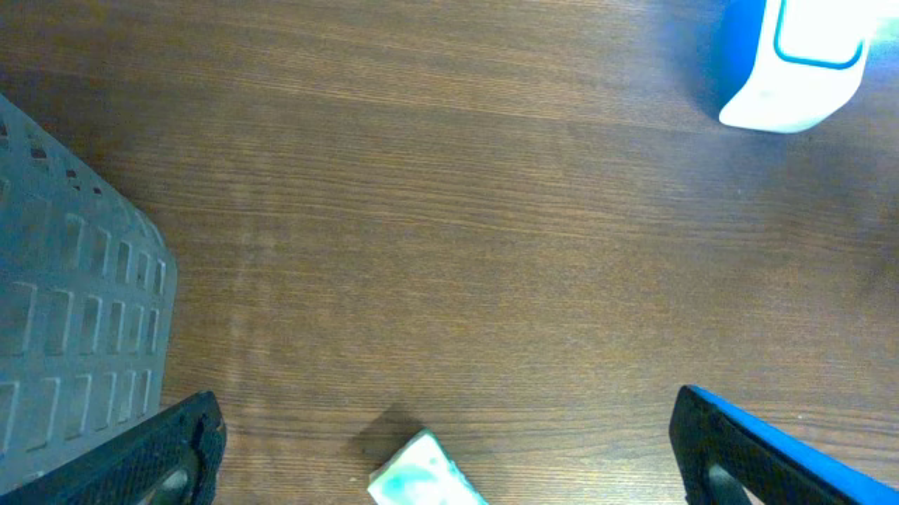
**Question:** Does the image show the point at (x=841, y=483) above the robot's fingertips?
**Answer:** no

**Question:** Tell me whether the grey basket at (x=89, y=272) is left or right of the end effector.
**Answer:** left

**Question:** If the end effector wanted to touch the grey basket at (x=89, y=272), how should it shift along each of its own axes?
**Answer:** left 6.8in / down 1.2in / forward 4.6in

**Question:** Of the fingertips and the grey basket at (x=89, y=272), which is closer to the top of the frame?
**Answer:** the grey basket at (x=89, y=272)

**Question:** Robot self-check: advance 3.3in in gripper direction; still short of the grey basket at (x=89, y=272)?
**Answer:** yes

